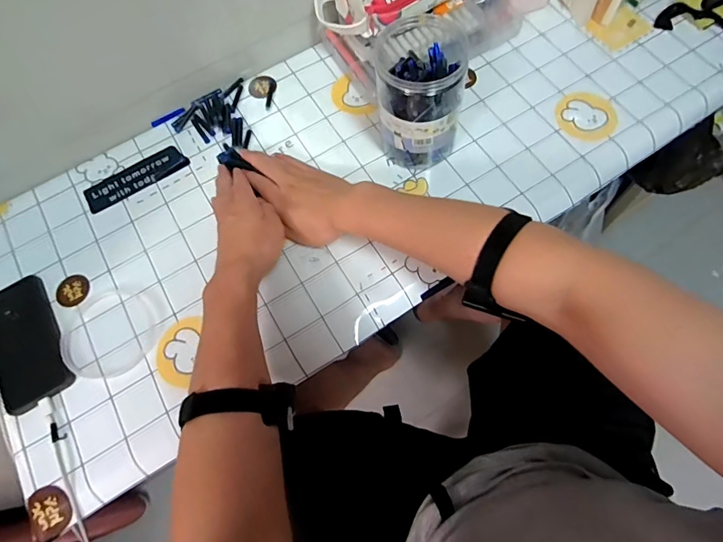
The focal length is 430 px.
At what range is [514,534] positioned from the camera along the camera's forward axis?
0.39 meters

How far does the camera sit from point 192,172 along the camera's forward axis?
59.3 centimetres

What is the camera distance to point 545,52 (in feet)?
2.01

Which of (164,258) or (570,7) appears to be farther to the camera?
(570,7)

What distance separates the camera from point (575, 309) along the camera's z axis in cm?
33.3

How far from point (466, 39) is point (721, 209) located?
4.207 ft

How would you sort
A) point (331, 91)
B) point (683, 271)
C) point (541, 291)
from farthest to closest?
point (683, 271) → point (331, 91) → point (541, 291)

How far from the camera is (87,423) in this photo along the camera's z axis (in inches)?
19.30

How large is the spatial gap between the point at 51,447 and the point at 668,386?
0.57 meters

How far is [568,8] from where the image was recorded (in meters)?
0.63

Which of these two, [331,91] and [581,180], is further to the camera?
[331,91]

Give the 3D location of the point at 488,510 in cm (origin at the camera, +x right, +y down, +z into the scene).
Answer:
(12.8, 24.0, 43.7)

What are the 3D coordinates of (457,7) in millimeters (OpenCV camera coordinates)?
(136, -374, 593)

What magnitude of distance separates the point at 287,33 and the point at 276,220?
1.046ft

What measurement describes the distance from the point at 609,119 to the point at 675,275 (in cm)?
129.9

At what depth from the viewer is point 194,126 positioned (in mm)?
616

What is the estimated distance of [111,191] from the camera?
1.952 ft

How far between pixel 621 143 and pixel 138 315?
0.65 m

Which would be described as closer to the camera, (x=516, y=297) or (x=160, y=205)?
(x=516, y=297)

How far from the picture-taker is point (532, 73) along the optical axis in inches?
23.68

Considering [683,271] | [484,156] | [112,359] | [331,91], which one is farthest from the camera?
[683,271]

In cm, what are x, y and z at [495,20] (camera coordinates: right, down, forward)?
(19.6, -36.7, 61.0)

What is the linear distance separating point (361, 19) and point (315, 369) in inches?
18.04
